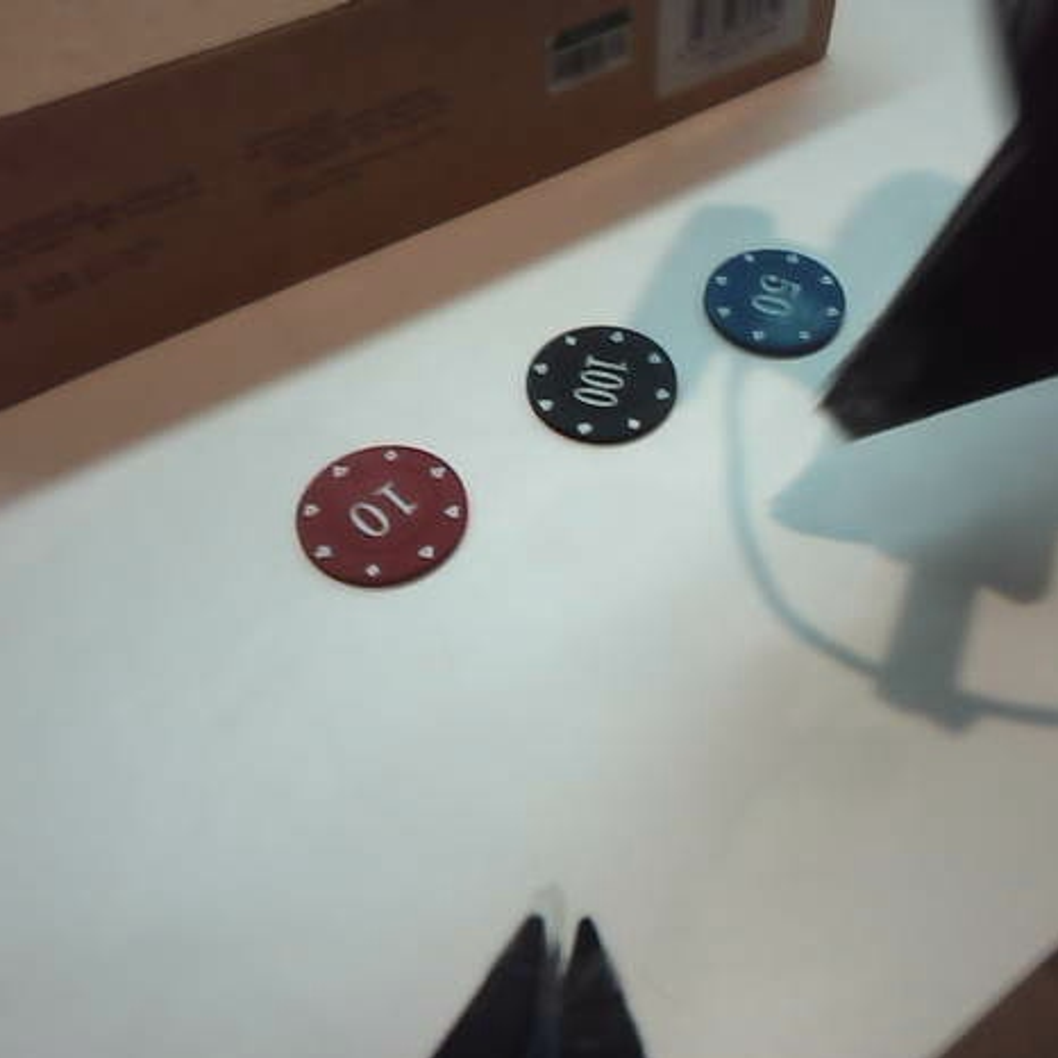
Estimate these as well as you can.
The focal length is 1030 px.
In the real world, how wide is the black chip (centimetres)?
Roughly 4 cm.

